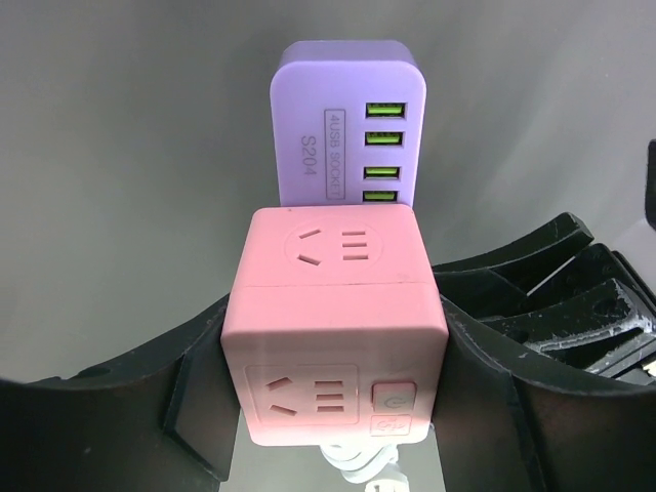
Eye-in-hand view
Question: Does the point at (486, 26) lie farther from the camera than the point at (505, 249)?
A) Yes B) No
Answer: A) Yes

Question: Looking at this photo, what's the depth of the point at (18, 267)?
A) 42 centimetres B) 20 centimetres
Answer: B) 20 centimetres

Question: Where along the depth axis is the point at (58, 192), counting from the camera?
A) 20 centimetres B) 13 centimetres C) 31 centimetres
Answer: A) 20 centimetres

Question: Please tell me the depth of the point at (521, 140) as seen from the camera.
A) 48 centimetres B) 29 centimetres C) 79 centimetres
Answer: B) 29 centimetres

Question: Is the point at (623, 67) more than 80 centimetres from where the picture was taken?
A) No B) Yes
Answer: A) No

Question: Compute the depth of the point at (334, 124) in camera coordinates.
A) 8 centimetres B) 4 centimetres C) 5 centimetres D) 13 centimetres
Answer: D) 13 centimetres

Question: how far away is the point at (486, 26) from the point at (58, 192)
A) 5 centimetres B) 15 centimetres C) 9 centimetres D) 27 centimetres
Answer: D) 27 centimetres

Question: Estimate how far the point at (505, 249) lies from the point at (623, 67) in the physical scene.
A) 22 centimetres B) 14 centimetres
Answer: A) 22 centimetres

